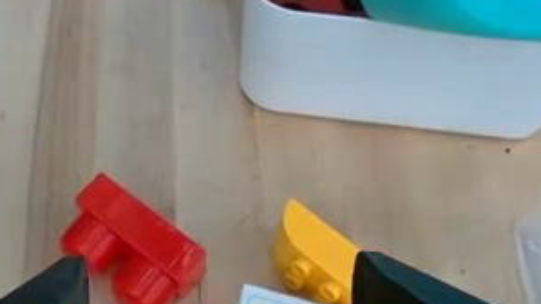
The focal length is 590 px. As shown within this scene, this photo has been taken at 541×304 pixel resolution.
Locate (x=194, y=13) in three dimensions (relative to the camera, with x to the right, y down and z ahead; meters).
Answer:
(-0.049, -0.088, 0.379)

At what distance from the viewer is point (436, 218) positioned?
324 mm

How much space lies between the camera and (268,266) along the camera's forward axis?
29.0 cm

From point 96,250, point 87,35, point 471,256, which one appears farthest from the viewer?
point 87,35

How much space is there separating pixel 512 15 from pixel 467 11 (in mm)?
17

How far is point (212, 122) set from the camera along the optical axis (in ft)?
1.094

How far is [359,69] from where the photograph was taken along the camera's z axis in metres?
0.307

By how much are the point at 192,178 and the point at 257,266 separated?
0.059 meters

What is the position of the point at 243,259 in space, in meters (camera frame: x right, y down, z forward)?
(-0.014, 0.053, 0.290)

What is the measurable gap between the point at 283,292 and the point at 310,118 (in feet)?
0.353

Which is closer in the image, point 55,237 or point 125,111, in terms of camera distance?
point 55,237

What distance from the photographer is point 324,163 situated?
33.1 cm

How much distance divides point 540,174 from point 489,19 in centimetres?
14.9

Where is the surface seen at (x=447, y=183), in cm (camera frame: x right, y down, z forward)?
(9.4, 1.8, 33.8)

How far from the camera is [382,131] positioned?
1.152 feet

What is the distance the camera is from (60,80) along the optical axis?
33.1 cm

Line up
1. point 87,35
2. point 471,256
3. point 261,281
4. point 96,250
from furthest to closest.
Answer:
point 87,35 > point 471,256 > point 261,281 > point 96,250

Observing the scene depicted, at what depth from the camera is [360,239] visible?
308 millimetres

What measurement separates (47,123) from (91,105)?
0.087 ft

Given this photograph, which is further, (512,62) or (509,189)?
(509,189)

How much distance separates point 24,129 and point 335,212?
17.3cm

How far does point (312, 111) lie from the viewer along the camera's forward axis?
1.116 feet

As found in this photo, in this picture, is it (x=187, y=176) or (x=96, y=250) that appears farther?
(x=187, y=176)
